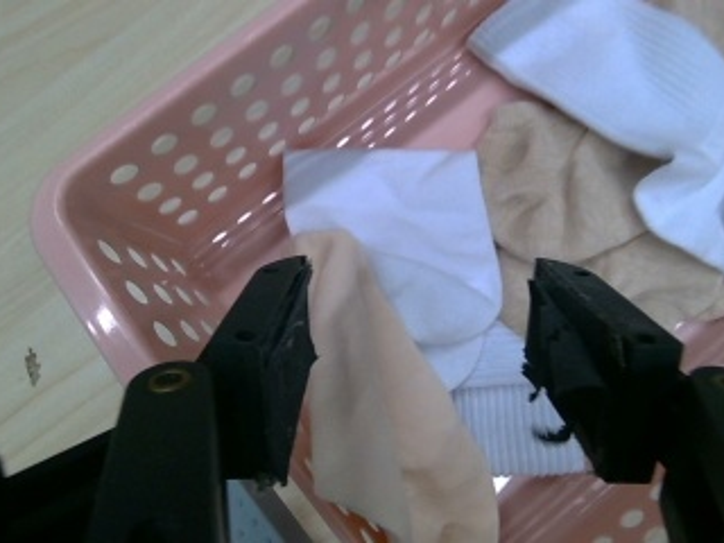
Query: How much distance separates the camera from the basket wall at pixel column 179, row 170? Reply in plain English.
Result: The basket wall at pixel column 179, row 170 lies at roughly 6.6 in from the camera.
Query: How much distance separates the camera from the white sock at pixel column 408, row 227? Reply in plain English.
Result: The white sock at pixel column 408, row 227 lies at roughly 7.8 in from the camera.
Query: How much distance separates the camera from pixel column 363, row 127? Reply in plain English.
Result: Pixel column 363, row 127 lies at roughly 8.4 in from the camera.
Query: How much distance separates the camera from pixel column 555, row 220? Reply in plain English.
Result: Pixel column 555, row 220 lies at roughly 7.6 in from the camera.
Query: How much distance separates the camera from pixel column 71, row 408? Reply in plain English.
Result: Pixel column 71, row 408 lies at roughly 8.4 in from the camera.
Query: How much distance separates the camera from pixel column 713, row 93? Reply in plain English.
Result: Pixel column 713, row 93 lies at roughly 7.7 in from the camera.
